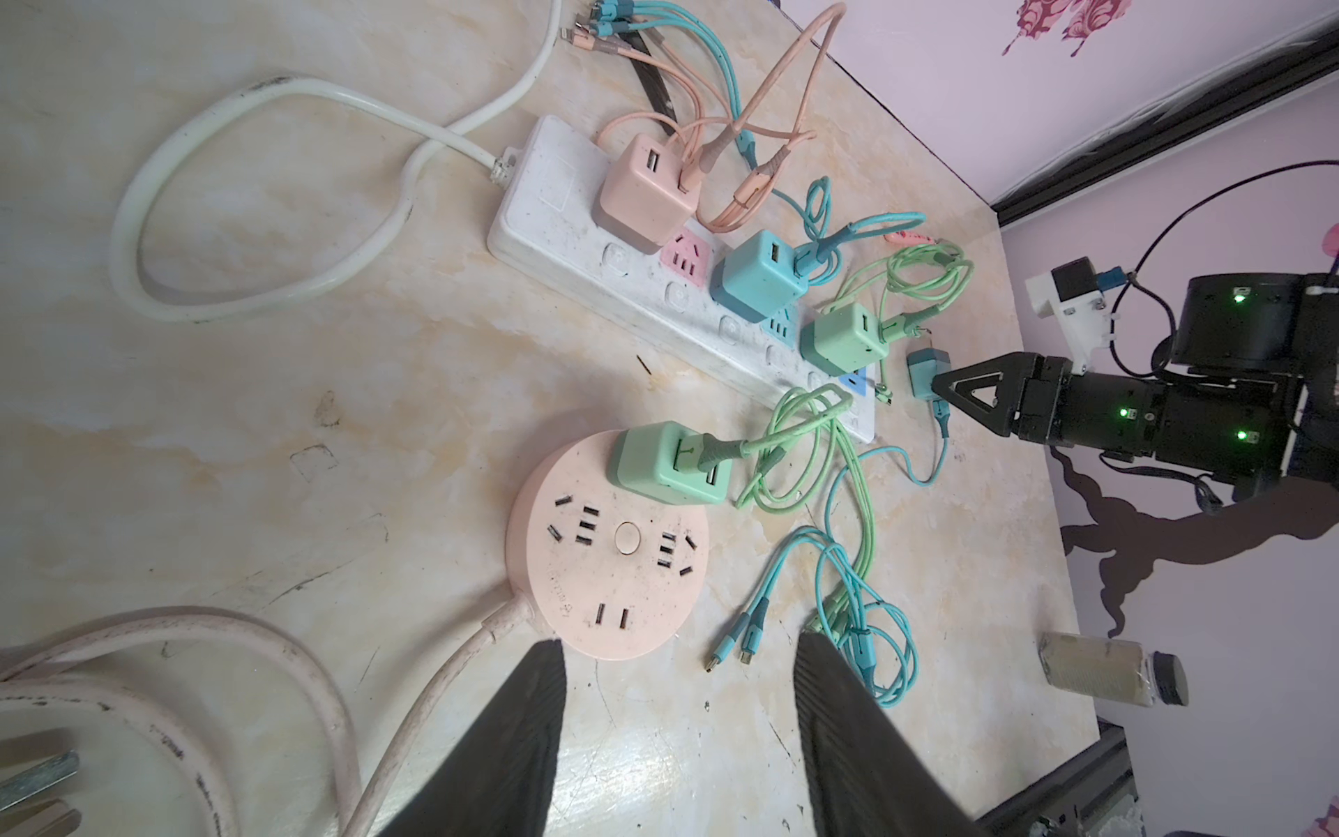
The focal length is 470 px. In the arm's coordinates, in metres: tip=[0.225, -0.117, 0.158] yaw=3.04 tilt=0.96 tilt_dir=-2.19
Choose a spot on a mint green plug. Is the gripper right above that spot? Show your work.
Mint green plug: pixel (644, 472)
Spot straight below the gripper: (497, 616)
Offset right in the image ≈ 0.043 m
Offset up in the image ≈ 0.055 m
Image right, in the arm's axes = (cos(yaw), sin(yaw)) = (cos(3.04), sin(3.04)) = (-0.995, 0.101)
Image up, in the arm's axes = (-sin(yaw), cos(yaw)) = (-0.101, -0.995)
Move = offset right × image right + offset up × image up = 0.043 × (-0.995, 0.101) + 0.055 × (-0.101, -0.995) = (-0.048, -0.050) m
Target = tip + move = (0.225, -0.117) + (-0.048, -0.050) = (0.177, -0.167) m
Distance to move = √((-0.048)² + (-0.050)²) = 0.069 m
Lined up (within 0.02 m)? 0.069 ≥ 0.02, so no
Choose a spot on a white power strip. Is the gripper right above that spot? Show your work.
White power strip: pixel (648, 291)
Spot straight below the gripper: (497, 616)
Offset right in the image ≈ 0.062 m
Offset up in the image ≈ 0.158 m
Image right, in the arm's axes = (cos(yaw), sin(yaw)) = (cos(3.04), sin(3.04)) = (-0.995, 0.101)
Image up, in the arm's axes = (-sin(yaw), cos(yaw)) = (-0.101, -0.995)
Move = offset right × image right + offset up × image up = 0.062 × (-0.995, 0.101) + 0.158 × (-0.101, -0.995) = (-0.078, -0.151) m
Target = tip + move = (0.225, -0.117) + (-0.078, -0.151) = (0.147, -0.268) m
Distance to move = √((-0.078)² + (-0.151)²) = 0.170 m
Lined up (within 0.02 m)? 0.170 ≥ 0.02, so no
